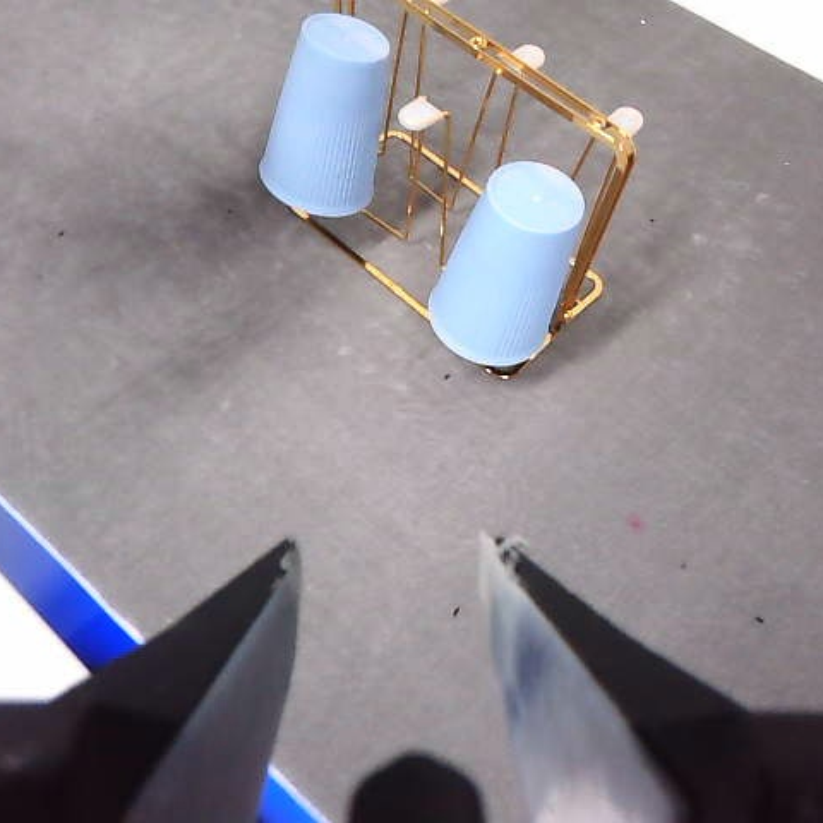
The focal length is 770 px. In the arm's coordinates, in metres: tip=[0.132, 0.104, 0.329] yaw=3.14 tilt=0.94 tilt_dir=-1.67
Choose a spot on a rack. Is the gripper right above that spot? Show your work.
Rack: at (618, 170)
Going straight down, the gripper lands at: (319, 787)
Offset right in the image ~ 0.138 m
Offset up in the image ~ 0.291 m
Image right, in the arm's axes = (cos(yaw), sin(yaw)) = (cos(3.14), sin(3.14)) = (-1.000, 0.002)
Image up, in the arm's axes = (-sin(yaw), cos(yaw)) = (-0.002, -1.000)
Move = offset right * image right + offset up * image up = 0.138 * (-1.000, 0.002) + 0.291 * (-0.002, -1.000) = (-0.139, -0.291) m
New position = tip + move = (0.132, 0.104) + (-0.139, -0.291) = (-0.007, -0.187) m
Length of the move = sqrt((-0.139)**2 + (-0.291)**2) = 0.322 m
Lined up (within 0.02 m)? 0.322 >= 0.02, so no
